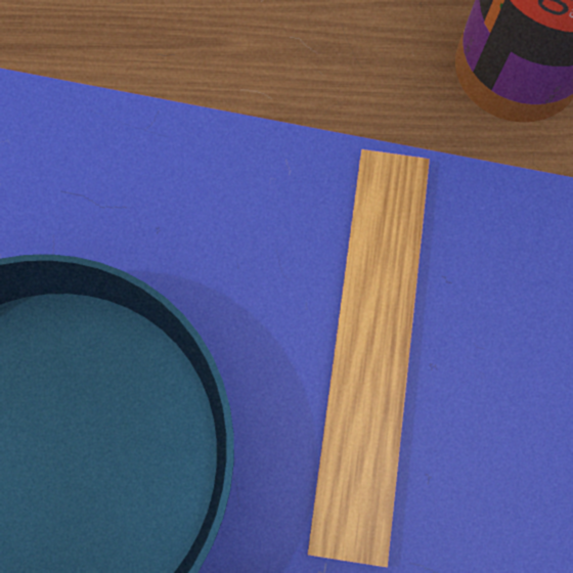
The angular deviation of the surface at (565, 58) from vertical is 0 deg.
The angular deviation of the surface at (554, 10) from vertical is 0 deg.
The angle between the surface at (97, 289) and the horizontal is 71 deg.
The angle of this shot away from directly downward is 17 deg.
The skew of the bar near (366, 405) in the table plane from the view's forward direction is 7 deg.
